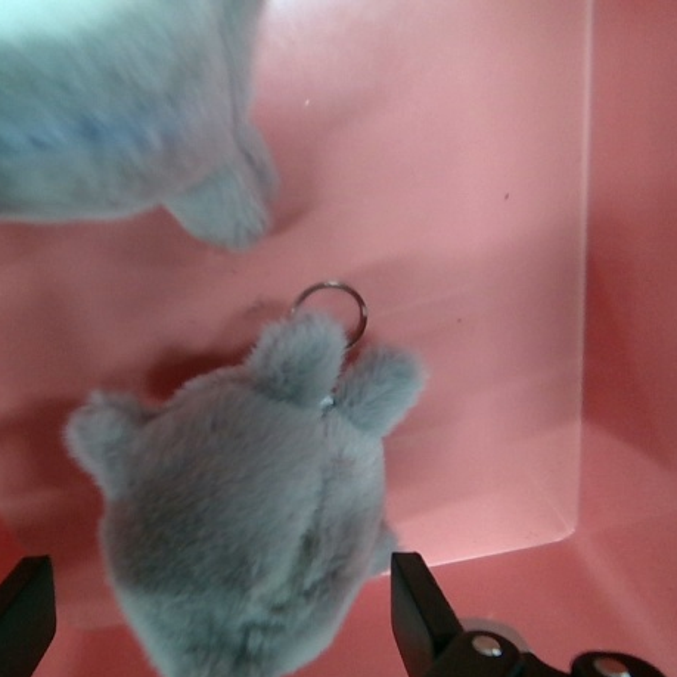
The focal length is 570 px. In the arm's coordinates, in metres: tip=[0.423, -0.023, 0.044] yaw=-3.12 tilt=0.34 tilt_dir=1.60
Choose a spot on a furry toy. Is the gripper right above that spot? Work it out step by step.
Furry toy: pixel (245, 534)
Spot straight below the gripper: (222, 564)
Offset right in the picture: about 0.008 m
Offset up in the picture: about 0.027 m
Picture right, in the arm's axes = (cos(yaw), sin(yaw)) = (cos(-3.12), sin(-3.12)) = (-1.000, -0.022)
Picture up, in the arm's axes = (-sin(yaw), cos(yaw)) = (0.022, -1.000)
Move = offset right * picture right + offset up * picture up = 0.008 * (-1.000, -0.022) + 0.027 * (0.022, -1.000) = (-0.007, -0.027) m
Target = tip + move = (0.423, -0.023) + (-0.007, -0.027) = (0.416, -0.050) m
Length of the move = sqrt((-0.007)^2 + (-0.027)^2) = 0.028 m
Lined up (within 0.02 m)? 0.028 >= 0.02, so no
